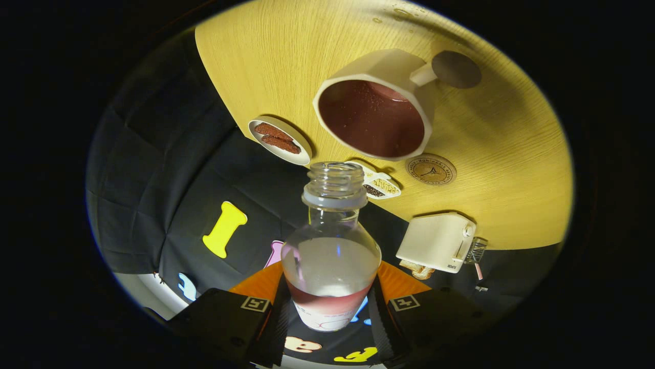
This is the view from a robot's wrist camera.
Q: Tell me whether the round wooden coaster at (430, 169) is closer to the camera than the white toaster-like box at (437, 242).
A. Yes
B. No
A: A. Yes
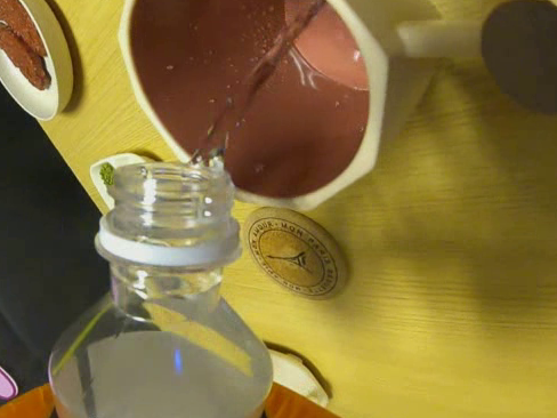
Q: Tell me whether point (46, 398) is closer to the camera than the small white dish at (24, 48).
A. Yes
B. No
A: A. Yes
